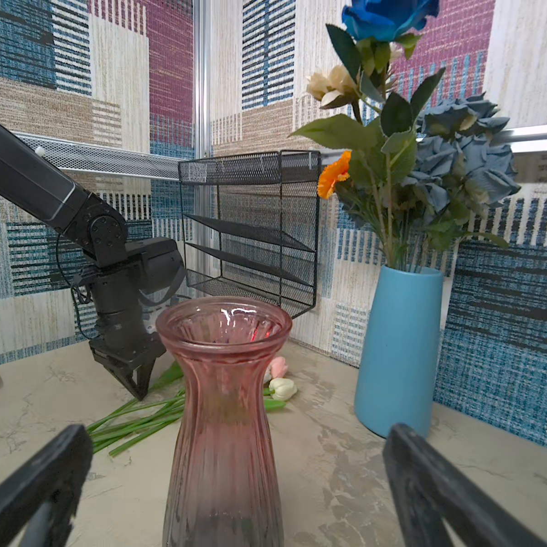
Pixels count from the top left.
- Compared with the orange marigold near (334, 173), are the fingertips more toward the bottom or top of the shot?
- bottom
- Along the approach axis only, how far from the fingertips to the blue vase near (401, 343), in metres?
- around 0.245 metres
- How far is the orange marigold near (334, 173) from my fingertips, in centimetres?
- around 40.7 centimetres
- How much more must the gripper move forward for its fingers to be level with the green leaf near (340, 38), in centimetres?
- around 23.6 centimetres
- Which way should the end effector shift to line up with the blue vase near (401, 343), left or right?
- right
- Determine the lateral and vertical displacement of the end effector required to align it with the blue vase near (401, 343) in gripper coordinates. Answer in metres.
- 0.212 metres right, 0.166 metres down
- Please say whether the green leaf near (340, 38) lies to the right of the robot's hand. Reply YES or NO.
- YES
